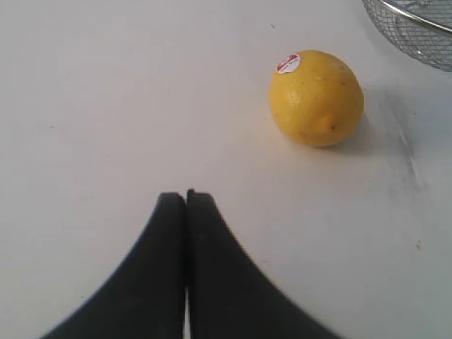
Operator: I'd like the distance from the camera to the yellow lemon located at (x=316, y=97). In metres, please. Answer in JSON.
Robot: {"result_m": 0.266}
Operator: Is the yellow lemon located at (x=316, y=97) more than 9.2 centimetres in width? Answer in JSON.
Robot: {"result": false}
